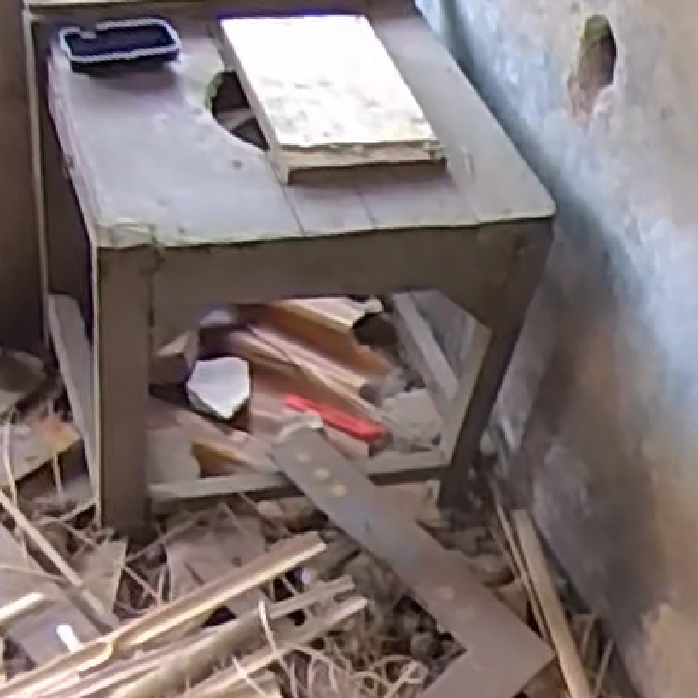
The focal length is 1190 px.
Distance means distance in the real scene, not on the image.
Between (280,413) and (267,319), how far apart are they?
133mm

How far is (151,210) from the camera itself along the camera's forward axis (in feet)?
3.446

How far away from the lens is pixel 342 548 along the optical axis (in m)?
1.287

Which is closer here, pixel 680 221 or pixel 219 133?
pixel 680 221

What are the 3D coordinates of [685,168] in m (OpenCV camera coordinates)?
(0.278, -0.149, 0.988)

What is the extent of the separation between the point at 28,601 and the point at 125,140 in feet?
1.514

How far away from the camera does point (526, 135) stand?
121.0 cm

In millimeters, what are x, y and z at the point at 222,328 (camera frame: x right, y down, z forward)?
(-164, -26, 1550)

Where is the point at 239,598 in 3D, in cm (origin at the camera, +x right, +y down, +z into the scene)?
(-10.9, 24.9, 117.9)

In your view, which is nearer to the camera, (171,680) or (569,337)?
(171,680)

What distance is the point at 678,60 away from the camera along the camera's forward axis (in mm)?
975

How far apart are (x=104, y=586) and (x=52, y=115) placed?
484 millimetres

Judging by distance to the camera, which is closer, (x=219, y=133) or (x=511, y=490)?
(x=219, y=133)

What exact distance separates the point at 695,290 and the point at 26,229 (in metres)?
0.781

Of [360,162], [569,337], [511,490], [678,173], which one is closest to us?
[678,173]

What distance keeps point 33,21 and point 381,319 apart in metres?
0.622

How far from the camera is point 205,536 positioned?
1274 mm

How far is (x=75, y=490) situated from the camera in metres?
1.282

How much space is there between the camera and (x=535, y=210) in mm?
1083

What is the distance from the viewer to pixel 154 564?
126.1 cm

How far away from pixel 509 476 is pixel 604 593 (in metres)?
0.200

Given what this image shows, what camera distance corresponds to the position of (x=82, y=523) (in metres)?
1.272

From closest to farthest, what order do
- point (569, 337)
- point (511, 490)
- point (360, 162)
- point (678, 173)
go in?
point (678, 173) < point (360, 162) < point (569, 337) < point (511, 490)
